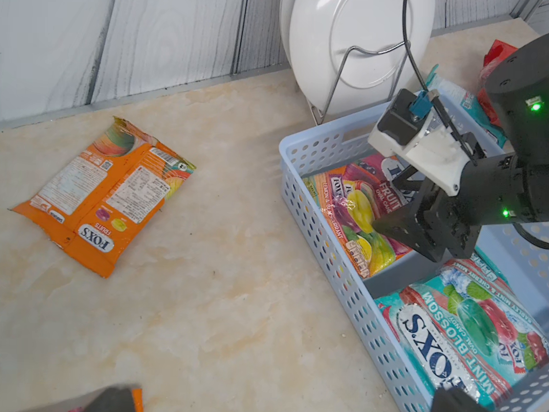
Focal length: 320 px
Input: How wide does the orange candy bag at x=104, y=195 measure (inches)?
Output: 6.3 inches
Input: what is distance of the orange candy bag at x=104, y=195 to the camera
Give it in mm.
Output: 371 millimeters
